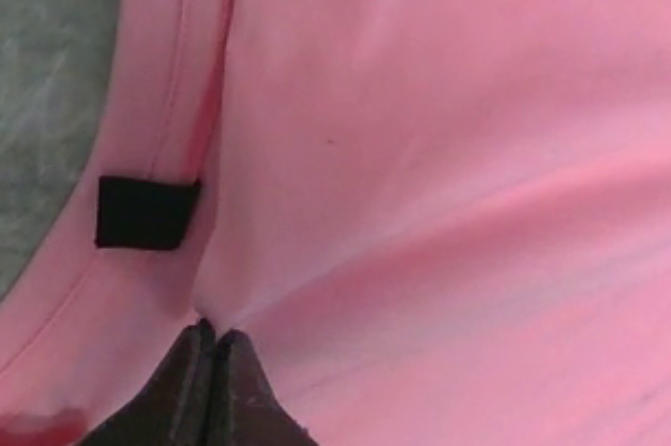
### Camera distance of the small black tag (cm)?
18.6

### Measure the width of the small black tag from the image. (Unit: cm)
2.0

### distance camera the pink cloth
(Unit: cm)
20.7

